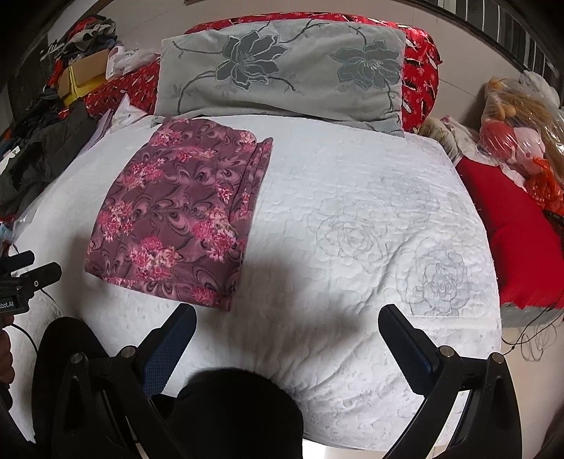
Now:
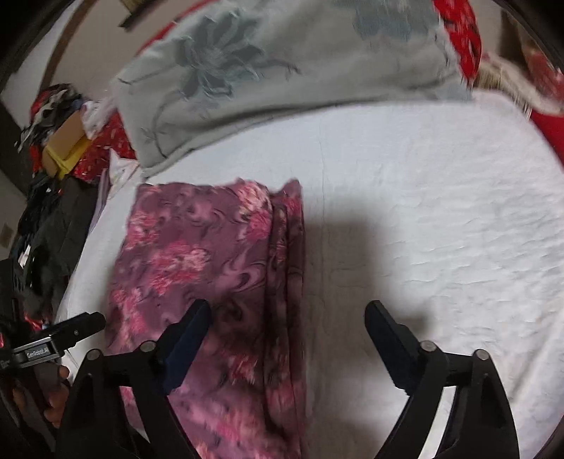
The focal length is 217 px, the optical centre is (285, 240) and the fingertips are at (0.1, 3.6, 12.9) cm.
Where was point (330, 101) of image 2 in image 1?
[304, 114]
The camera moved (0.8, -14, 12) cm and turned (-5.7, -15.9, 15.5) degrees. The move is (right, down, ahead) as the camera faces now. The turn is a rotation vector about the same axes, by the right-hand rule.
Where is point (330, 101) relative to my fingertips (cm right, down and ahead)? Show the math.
Same point in image 1: (304, 114)
Lens distortion: too large to triangulate
Depth by eye ≈ 24.9 cm
Right of the camera ≈ 6.1 cm
Down from the camera ≈ -19.0 cm
From the fingertips = (right, down, depth) - fingertips = (6.1, -19.0, 24.9) - (0.1, 3.6, 12.9) = (6.0, -22.6, 12.0) cm
Would the fingertips close on that exact spot? no
